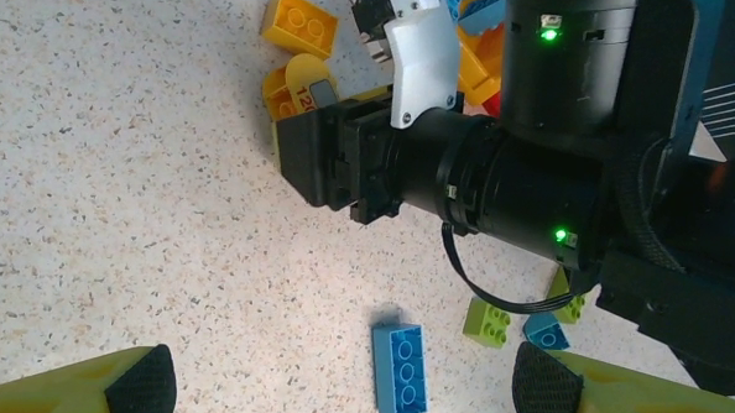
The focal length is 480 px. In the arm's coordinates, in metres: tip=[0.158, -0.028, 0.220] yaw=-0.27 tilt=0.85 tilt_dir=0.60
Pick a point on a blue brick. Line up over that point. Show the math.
Blue brick: at (397, 345)
Where the gripper would land: (119, 301)
Offset right in the image ≈ 0.187 m
Offset up in the image ≈ -0.037 m
Image right, in the arm's axes = (cos(yaw), sin(yaw)) = (cos(-0.27), sin(-0.27)) = (0.964, -0.267)
Image up, in the arm's axes = (-sin(yaw), cos(yaw)) = (0.267, 0.964)
Move = offset right × image right + offset up × image up = 0.187 × (0.964, -0.267) + (-0.037) × (0.267, 0.964) = (0.170, -0.086) m
New position = tip + move = (0.158, -0.028) + (0.170, -0.086) = (0.328, -0.114) m
Length of the move = √(0.170² + (-0.086)²) = 0.191 m
Lined up before moving (within 0.02 m)? 0.191 ≥ 0.02, so no
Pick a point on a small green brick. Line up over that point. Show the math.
Small green brick: at (485, 320)
Where the gripper would land: (119, 301)
Offset right in the image ≈ 0.287 m
Offset up in the image ≈ -0.025 m
Image right, in the arm's axes = (cos(yaw), sin(yaw)) = (cos(-0.27), sin(-0.27)) = (0.964, -0.267)
Image up, in the arm's axes = (-sin(yaw), cos(yaw)) = (0.267, 0.964)
Move = offset right × image right + offset up × image up = 0.287 × (0.964, -0.267) + (-0.025) × (0.267, 0.964) = (0.270, -0.101) m
New position = tip + move = (0.158, -0.028) + (0.270, -0.101) = (0.428, -0.129) m
Length of the move = √(0.270² + (-0.101)²) = 0.288 m
Lined up before moving (within 0.02 m)? 0.288 ≥ 0.02, so no
